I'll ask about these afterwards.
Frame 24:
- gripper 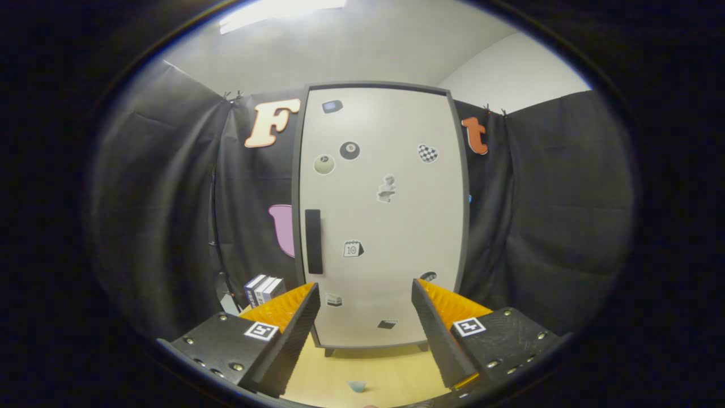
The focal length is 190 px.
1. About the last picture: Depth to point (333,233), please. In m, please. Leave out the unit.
0.366
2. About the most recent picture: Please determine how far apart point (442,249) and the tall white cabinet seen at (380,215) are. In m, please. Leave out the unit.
0.163
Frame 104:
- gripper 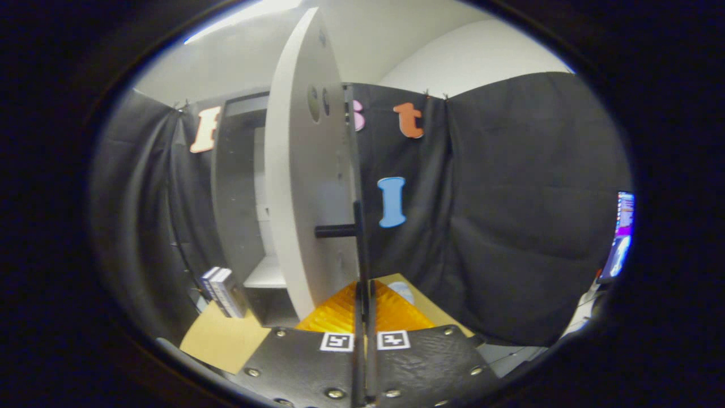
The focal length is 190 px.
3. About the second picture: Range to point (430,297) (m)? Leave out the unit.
1.307
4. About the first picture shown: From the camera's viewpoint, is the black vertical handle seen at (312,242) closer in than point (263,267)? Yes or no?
Yes
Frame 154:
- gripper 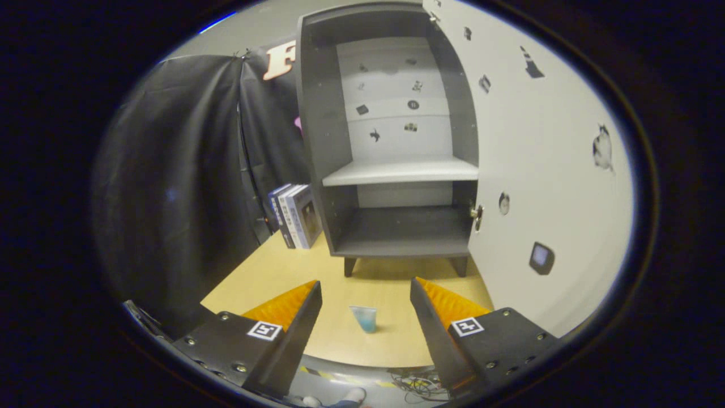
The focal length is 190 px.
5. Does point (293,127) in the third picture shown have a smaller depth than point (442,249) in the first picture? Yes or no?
No
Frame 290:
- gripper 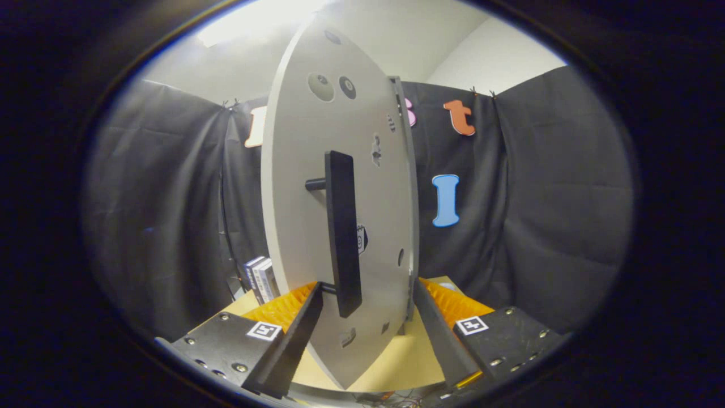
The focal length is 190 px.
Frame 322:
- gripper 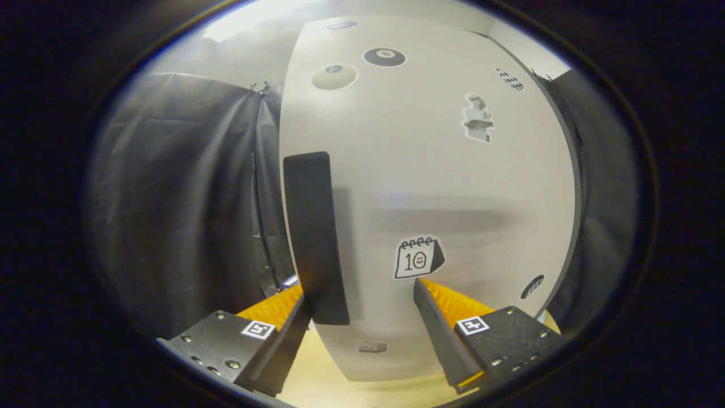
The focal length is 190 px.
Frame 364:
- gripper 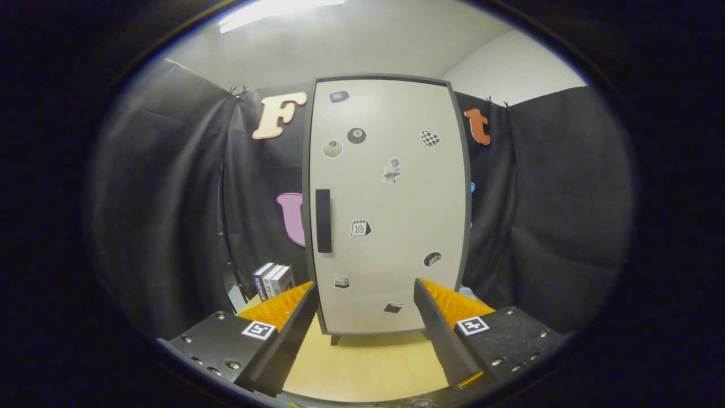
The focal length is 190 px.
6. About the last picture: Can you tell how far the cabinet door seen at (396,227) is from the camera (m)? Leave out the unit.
0.330
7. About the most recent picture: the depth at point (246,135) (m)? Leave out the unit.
0.781
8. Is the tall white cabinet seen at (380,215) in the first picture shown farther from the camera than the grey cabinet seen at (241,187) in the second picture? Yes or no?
No
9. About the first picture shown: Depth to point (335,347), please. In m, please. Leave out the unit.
0.394
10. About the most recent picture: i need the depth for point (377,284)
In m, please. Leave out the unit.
0.342
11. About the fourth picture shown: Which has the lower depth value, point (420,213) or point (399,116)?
point (399,116)
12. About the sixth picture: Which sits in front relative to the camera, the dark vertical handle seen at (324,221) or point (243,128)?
dark vertical handle seen at (324,221)
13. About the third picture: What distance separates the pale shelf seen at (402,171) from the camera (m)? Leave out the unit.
0.374
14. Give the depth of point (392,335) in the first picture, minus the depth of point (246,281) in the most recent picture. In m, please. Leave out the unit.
-0.419
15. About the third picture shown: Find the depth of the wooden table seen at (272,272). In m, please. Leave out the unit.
0.580
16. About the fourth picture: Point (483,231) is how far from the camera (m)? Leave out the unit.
0.981
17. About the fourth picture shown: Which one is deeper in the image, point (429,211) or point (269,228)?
point (429,211)
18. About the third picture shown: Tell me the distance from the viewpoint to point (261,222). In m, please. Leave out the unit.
0.981
